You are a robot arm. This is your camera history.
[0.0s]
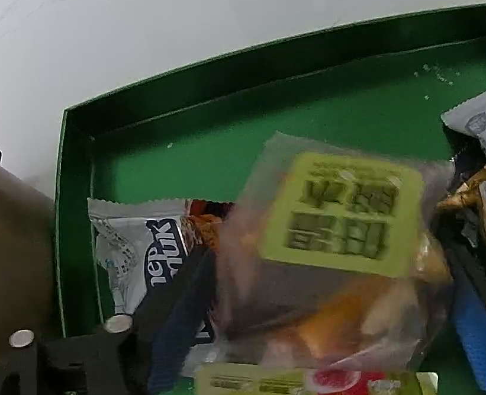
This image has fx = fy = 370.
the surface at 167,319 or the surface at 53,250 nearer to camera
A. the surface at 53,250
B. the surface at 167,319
B
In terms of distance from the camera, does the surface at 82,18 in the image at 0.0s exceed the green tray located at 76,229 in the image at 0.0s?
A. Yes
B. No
A
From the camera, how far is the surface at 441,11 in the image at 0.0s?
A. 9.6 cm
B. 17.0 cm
B
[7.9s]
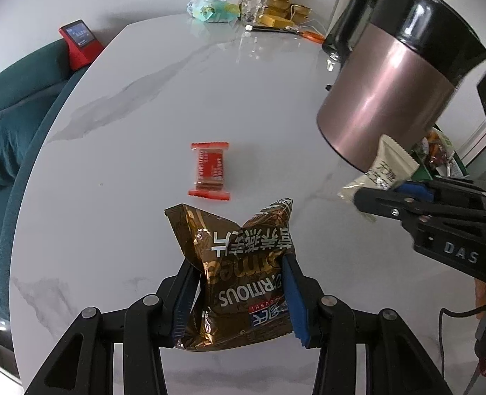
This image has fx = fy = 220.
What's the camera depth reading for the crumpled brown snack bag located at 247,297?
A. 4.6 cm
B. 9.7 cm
B
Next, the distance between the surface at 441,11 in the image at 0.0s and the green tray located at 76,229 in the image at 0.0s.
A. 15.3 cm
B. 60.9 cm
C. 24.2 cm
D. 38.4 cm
C
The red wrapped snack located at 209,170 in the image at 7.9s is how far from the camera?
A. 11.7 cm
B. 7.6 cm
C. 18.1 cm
C
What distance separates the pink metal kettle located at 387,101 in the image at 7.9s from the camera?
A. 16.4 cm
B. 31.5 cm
A
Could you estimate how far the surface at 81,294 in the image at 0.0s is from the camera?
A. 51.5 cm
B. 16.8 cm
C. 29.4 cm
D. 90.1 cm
B
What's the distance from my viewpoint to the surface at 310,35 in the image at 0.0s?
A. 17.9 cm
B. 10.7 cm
A
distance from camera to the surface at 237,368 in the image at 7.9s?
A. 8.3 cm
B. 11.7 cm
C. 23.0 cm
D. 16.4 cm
B
